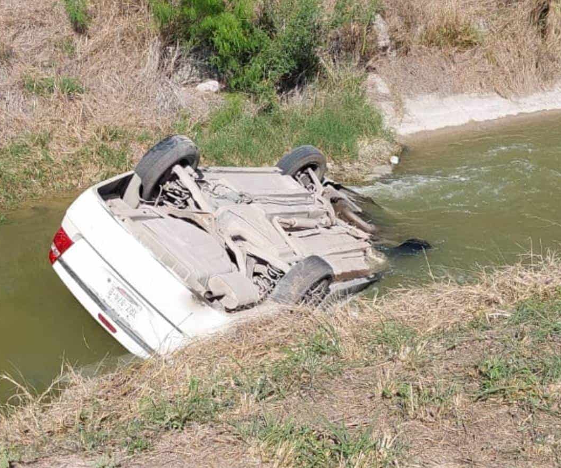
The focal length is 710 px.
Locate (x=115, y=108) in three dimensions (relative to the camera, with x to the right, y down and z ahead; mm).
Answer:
(-3025, -2291, 12879)

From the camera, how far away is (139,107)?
13.2 meters

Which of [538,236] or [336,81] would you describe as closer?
[538,236]

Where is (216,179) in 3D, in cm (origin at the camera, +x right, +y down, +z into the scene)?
(-76, -65, 836)

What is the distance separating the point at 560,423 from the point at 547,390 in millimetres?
295

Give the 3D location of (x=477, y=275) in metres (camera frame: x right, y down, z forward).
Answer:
(2.26, 0.48, 8.15)

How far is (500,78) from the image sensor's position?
17482 mm

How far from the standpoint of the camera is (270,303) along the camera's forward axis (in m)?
6.17

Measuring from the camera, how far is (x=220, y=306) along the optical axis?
235 inches

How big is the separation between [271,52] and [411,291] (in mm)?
8224

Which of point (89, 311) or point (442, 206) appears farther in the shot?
point (442, 206)

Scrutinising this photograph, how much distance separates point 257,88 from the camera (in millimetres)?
13632

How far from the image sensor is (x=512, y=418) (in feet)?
13.8

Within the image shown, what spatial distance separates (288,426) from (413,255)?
213 inches

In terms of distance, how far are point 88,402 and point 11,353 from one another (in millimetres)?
2358

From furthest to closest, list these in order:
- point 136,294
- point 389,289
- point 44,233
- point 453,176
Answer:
point 453,176 > point 44,233 > point 389,289 > point 136,294

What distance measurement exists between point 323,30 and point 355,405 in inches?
464

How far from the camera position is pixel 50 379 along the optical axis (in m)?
6.37

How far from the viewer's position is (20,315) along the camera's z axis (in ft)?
24.6

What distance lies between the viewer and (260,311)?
6002mm

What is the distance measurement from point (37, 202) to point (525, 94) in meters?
12.2

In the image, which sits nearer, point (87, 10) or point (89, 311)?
point (89, 311)

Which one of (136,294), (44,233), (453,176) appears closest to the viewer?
(136,294)
